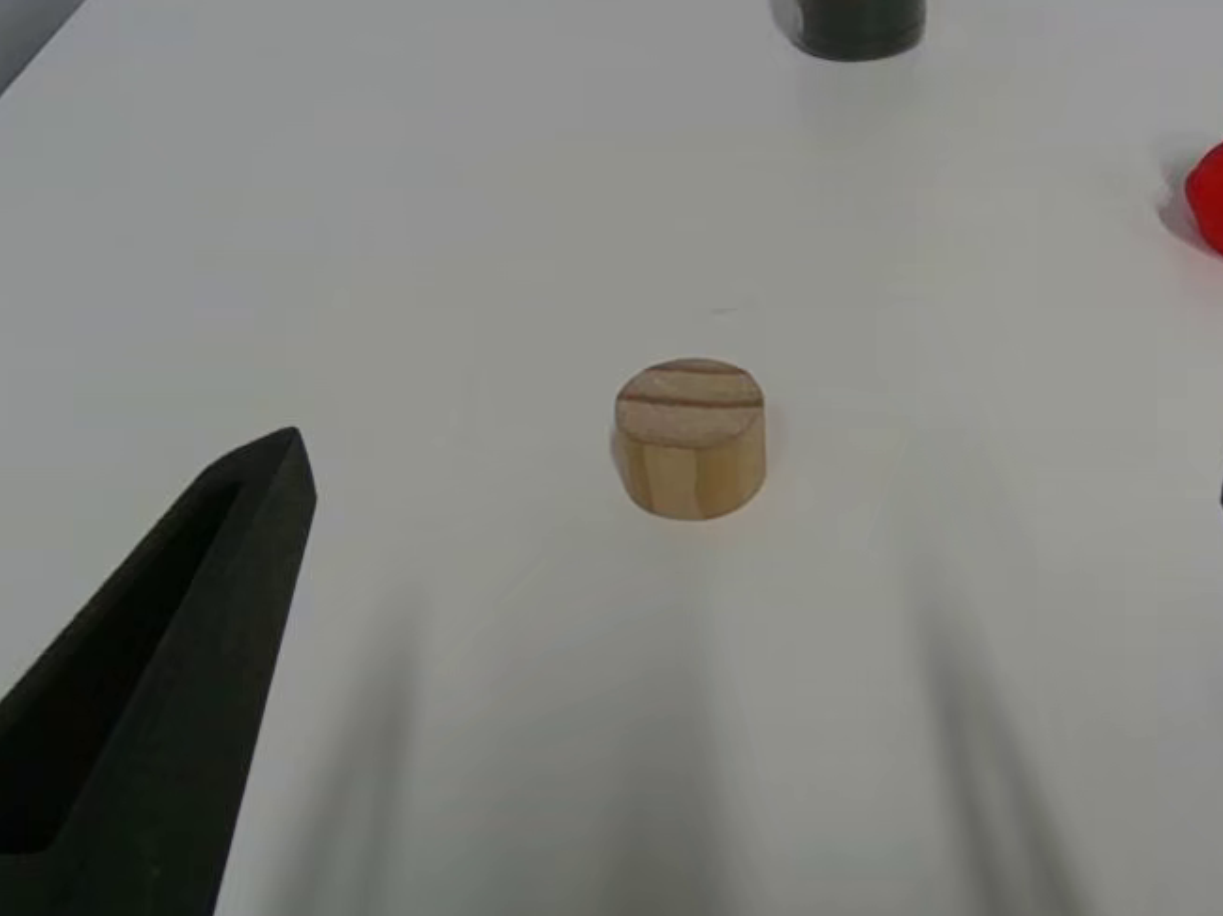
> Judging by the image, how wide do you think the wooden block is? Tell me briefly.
Looks like 3.1 cm.
